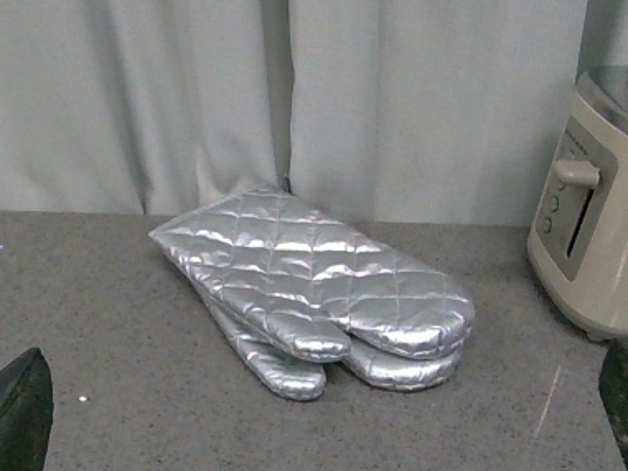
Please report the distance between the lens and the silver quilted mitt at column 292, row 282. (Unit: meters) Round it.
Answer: 0.55 m
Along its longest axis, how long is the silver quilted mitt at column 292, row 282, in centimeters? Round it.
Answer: 28 cm
